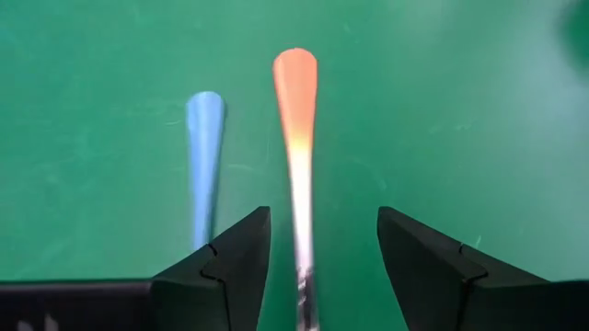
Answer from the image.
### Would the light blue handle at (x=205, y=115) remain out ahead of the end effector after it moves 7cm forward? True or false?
False

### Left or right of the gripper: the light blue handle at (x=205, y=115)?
Left

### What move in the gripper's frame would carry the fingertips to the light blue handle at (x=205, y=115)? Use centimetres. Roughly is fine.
Left 6cm, up 3cm and forward 5cm

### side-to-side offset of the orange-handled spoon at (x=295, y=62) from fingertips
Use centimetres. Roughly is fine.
Left 1cm

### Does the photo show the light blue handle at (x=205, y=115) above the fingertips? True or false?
True

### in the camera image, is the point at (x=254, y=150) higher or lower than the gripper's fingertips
Higher

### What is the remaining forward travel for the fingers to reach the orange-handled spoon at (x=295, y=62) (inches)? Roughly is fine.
Roughly 3in

